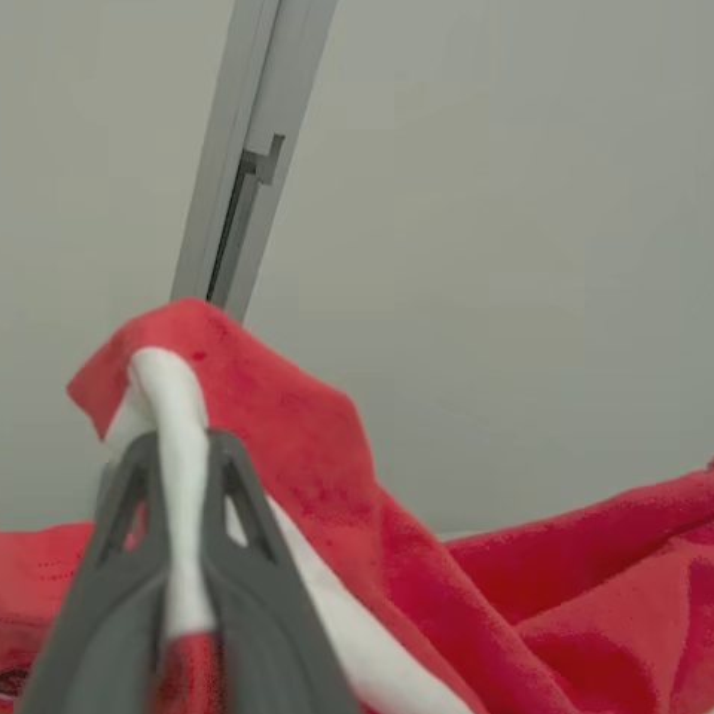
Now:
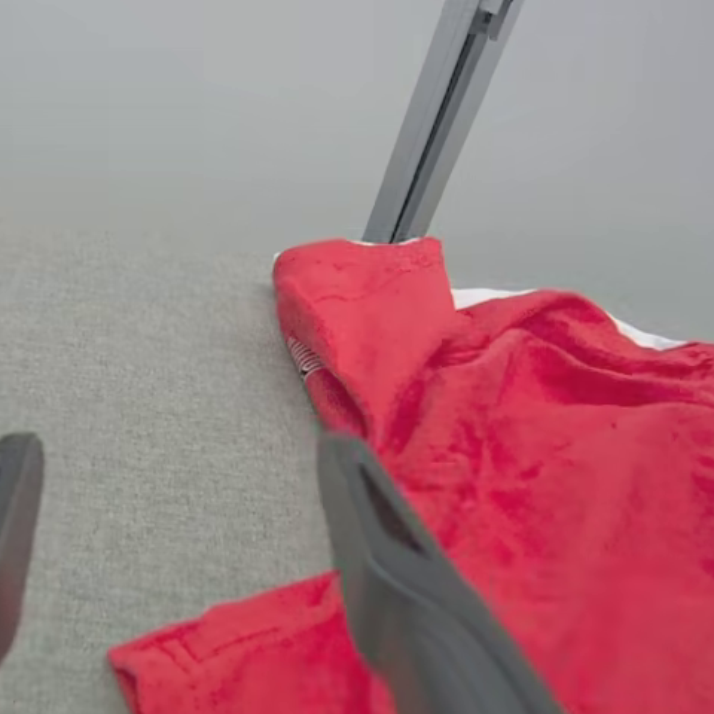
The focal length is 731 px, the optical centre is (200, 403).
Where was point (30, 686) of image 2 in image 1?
out of view
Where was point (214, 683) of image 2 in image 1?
out of view
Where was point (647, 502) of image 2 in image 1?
out of view
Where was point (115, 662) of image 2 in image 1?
out of view
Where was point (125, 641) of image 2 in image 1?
out of view
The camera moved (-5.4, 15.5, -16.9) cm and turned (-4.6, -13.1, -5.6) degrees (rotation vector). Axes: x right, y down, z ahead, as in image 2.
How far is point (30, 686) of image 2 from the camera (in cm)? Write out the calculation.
In image 1: out of view, so can't triangulate
Estimated depth ≈ 17.4 cm
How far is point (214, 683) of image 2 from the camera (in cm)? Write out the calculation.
In image 1: out of view, so can't triangulate
Estimated depth ≈ 17.0 cm
